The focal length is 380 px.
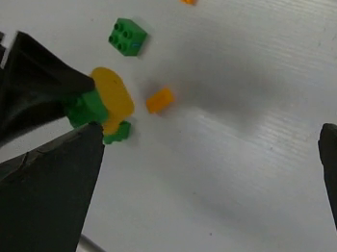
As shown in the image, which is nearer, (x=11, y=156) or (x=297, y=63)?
(x=297, y=63)

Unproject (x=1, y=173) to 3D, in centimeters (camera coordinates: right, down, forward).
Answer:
(-4.1, 1.1, 10.1)

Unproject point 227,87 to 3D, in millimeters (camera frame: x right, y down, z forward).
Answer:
(59, -39, 371)

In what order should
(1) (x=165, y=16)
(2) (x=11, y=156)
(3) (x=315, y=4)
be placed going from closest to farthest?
1. (3) (x=315, y=4)
2. (1) (x=165, y=16)
3. (2) (x=11, y=156)

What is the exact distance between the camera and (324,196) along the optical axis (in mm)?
326

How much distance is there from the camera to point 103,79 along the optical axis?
377 millimetres

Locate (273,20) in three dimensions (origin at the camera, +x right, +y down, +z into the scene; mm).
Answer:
(96, -96, 330)

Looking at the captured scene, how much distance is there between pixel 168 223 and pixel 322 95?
0.753 feet

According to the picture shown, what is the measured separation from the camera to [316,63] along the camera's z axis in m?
0.312

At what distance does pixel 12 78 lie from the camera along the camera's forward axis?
294 mm

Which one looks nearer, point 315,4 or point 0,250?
point 0,250

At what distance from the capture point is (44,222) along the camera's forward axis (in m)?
0.111

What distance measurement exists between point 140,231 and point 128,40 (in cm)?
22.6

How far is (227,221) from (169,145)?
102 mm

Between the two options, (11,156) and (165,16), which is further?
(11,156)

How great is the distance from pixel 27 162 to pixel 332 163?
95 mm

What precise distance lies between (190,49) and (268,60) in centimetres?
9.0

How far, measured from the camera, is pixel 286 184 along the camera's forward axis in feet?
1.140

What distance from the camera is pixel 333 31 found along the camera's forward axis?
11.74 inches

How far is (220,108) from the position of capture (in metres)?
0.380

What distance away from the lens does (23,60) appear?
0.313 metres

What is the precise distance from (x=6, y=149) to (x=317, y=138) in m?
0.493

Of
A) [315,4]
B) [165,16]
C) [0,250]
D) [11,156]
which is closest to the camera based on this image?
[0,250]
